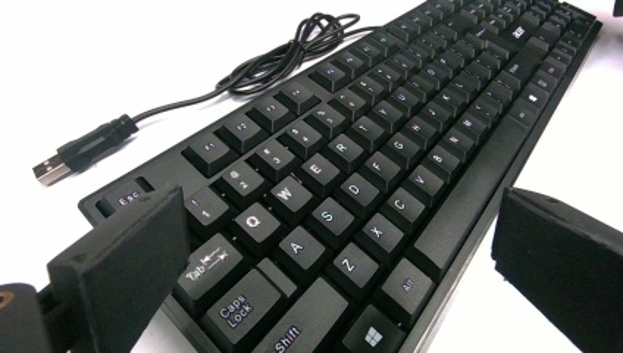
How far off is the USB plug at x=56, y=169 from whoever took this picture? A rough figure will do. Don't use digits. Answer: fourteen centimetres
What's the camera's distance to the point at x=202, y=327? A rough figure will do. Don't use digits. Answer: ten centimetres
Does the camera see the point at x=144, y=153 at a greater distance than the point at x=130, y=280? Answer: yes
